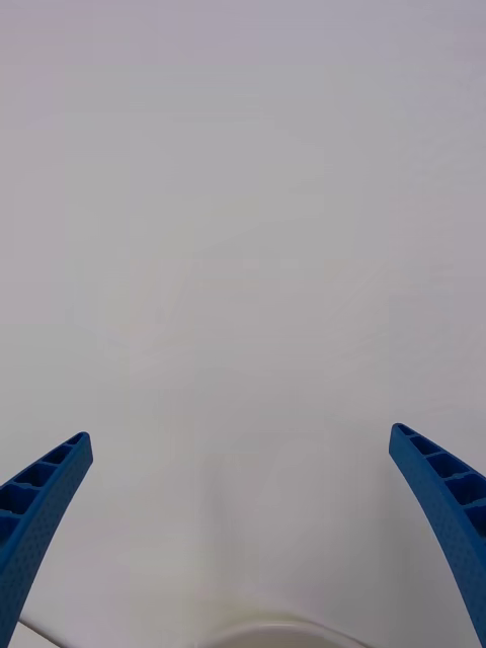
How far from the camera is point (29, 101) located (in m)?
0.273

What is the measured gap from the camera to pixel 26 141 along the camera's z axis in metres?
0.271

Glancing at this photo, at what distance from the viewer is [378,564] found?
0.692 feet

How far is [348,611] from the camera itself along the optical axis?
0.212 metres

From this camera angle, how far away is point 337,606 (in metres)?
0.213

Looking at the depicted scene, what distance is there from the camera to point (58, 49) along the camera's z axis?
0.271 m

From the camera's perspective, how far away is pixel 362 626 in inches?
8.31

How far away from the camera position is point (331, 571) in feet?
0.699
